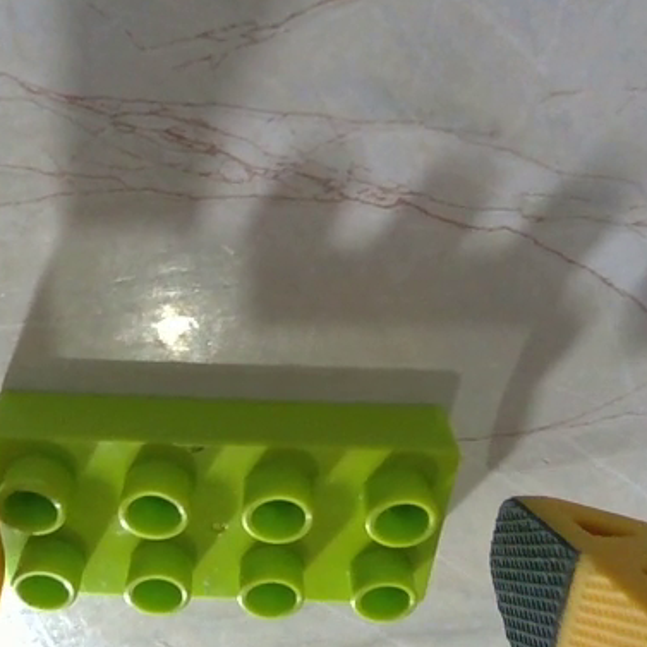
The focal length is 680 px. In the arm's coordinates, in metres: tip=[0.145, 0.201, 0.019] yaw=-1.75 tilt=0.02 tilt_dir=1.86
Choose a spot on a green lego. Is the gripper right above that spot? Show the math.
Green lego: pixel (160, 501)
Spot straight below the gripper: (248, 536)
Error right in the picture ≈ -0.011 m
Error up in the picture ≈ 0.007 m
Picture right, in the arm's axes = (cos(yaw), sin(yaw)) = (cos(-1.75), sin(-1.75)) = (-0.178, -0.984)
Picture up, in the arm's axes = (-sin(yaw), cos(yaw)) = (0.984, -0.178)
Move = error right × picture right + error up × picture up = -0.011 × (-0.178, -0.984) + 0.007 × (0.984, -0.178) = (0.009, 0.010) m
Goal = tip + move = (0.145, 0.201) + (0.009, 0.010) = (0.154, 0.211) m
Distance to move = √(0.009² + 0.010²) = 0.013 m
Lined up (within 0.02 m)? 0.013 < 0.02, so yes
